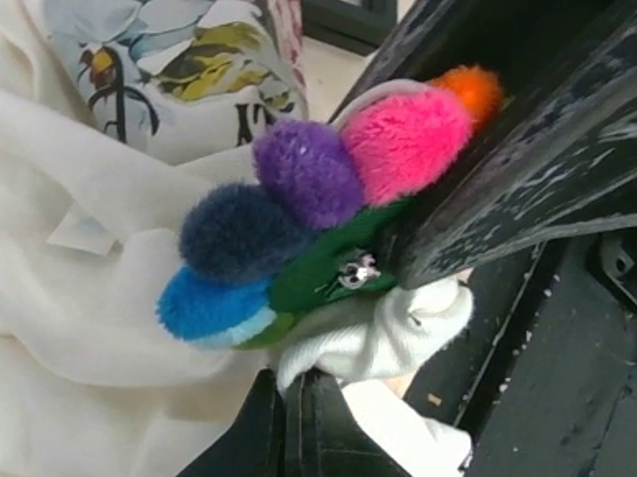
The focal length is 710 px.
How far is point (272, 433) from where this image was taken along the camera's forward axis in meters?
0.11

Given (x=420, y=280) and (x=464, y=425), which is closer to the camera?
(x=420, y=280)

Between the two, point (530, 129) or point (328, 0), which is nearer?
point (530, 129)

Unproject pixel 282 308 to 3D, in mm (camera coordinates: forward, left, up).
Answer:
(123, 6, -12)

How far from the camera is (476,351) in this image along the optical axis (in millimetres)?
319

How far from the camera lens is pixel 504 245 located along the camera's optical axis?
0.12 m

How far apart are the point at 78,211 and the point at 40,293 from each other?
2.2 centimetres

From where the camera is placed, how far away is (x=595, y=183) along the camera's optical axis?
122 mm

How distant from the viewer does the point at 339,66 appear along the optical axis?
12.26 inches

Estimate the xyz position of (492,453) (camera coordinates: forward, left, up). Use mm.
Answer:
(304, -75, -93)

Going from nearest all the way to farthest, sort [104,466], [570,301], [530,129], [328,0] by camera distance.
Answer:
[530,129] < [104,466] < [328,0] < [570,301]

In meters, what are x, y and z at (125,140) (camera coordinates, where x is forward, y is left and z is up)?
(0.173, 0.047, 0.024)

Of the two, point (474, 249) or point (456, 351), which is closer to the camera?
point (474, 249)

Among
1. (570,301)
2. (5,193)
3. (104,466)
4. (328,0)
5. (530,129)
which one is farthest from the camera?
(570,301)

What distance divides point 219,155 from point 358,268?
2.33 inches

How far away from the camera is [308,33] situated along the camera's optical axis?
305 millimetres

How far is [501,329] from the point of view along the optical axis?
1.078 ft

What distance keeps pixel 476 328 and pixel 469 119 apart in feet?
0.75

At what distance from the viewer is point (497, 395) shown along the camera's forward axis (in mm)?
313

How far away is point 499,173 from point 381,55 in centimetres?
3.0

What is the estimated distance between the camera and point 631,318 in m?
0.36

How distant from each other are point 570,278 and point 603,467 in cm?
9.0
